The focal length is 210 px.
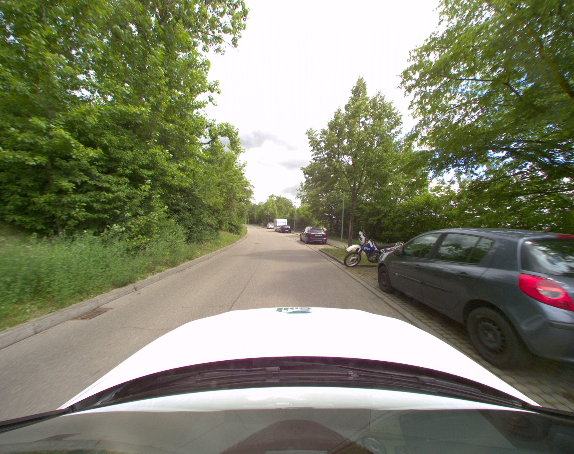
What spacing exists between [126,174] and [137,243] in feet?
6.40

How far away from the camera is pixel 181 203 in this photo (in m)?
9.39

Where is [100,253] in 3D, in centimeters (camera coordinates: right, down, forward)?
(-486, 71, 547)

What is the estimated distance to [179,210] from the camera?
916cm

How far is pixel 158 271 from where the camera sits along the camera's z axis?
20.8 feet

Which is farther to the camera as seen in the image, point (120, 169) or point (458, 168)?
point (458, 168)

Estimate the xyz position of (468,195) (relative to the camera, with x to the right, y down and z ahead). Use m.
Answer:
(6.62, -1.10, 8.03)

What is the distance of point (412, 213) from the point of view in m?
14.9

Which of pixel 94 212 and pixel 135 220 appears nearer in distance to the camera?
pixel 94 212

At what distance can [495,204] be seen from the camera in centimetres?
873

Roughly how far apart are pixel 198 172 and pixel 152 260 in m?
3.92

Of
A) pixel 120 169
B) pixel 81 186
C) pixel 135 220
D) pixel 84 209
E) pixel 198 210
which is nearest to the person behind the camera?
pixel 84 209

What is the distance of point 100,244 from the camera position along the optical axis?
5.29 metres

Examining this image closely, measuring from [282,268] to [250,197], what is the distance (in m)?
21.5

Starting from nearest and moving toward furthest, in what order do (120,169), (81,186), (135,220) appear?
(81,186) < (120,169) < (135,220)

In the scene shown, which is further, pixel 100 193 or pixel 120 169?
pixel 120 169

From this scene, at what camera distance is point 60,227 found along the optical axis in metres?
5.61

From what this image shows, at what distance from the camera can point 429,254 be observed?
3.46 m

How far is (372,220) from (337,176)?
8315 millimetres

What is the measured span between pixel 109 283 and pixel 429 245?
6.37 m

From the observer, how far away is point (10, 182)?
475 cm

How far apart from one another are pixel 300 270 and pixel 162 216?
15.8 ft

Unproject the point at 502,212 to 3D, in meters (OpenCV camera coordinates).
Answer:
(9.29, -0.58, 9.42)
